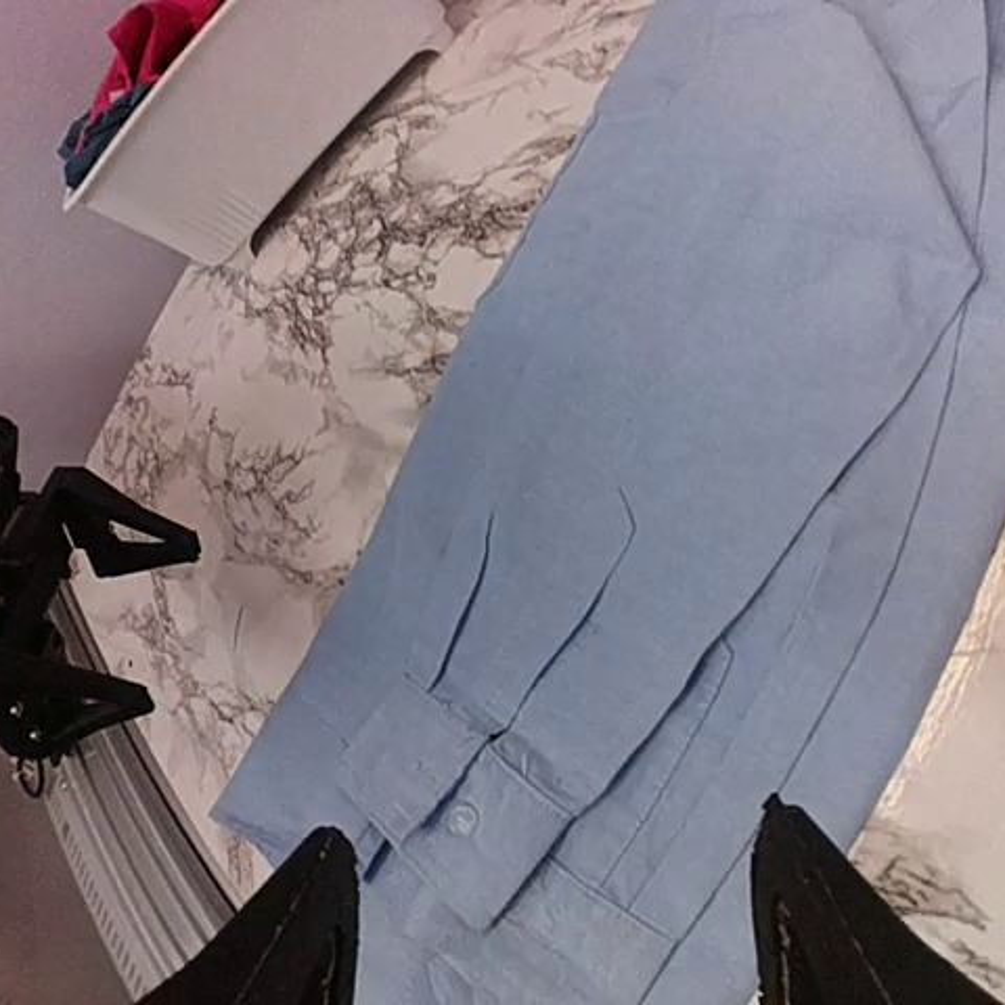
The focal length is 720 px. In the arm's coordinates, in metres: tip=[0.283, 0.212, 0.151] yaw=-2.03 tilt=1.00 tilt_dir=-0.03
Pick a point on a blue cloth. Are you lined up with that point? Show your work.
Blue cloth: pixel (666, 576)
Where the gripper would land if it went straight down: (793, 811)
Gap right in the picture: about -0.034 m
Gap up in the picture: about 0.085 m
Picture right, in the arm's axes = (cos(yaw), sin(yaw)) = (cos(-2.03), sin(-2.03)) = (-0.443, -0.896)
Picture up, in the arm's axes = (-sin(yaw), cos(yaw)) = (0.896, -0.443)
Move = gap right * picture right + gap up * picture up = -0.034 * (-0.443, -0.896) + 0.085 * (0.896, -0.443) = (0.091, -0.007) m
Target = tip + move = (0.283, 0.212) + (0.091, -0.007) = (0.374, 0.205) m
Distance to move = sqrt(0.091^2 + (-0.007)^2) = 0.091 m
Lined up (within 0.02 m)? 0.091 >= 0.02, so no
